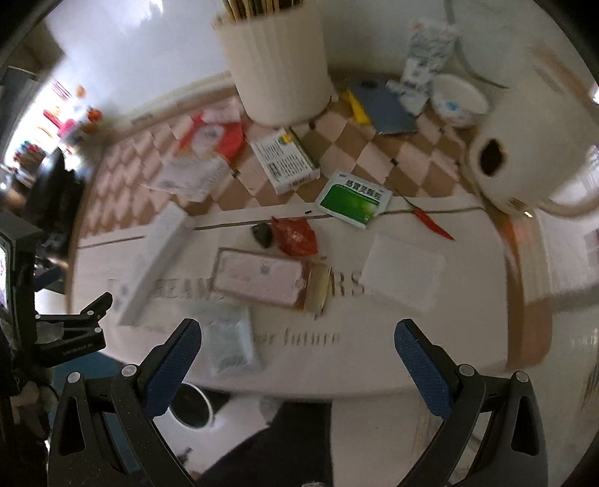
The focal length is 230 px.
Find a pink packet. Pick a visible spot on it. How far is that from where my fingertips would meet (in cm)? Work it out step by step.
Where the fingertips would meet: at (299, 315), depth ≈ 12.9 cm
Pink packet: at (261, 279), depth ≈ 27.1 cm
Forward = object depth - fingertip depth = 27.1 - 12.9 = 14.2 cm
Right of the fingertips ≈ -4.3 cm
Down from the fingertips ≈ -0.3 cm
Distance = √(forward² + right² + down²) = √(14.2² + (-4.3)² + (-0.3)²) = 14.8 cm
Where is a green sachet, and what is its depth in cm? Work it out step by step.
Location: (354, 198)
Edges: (324, 187), (384, 212)
Size in the image = √((384 - 324)² + (212 - 187)²) = 65 px
Actual size ≈ 8.4 cm
Depth = focal length · actual size / size in the image = 230 · 8.4 / 65 = 29.7 cm
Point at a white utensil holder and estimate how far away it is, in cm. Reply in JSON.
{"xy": [277, 67], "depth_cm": 23.9}
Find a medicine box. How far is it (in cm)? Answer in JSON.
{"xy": [284, 159], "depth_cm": 30.8}
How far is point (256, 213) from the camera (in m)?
0.301
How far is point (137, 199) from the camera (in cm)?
35.3
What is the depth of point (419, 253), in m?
0.253
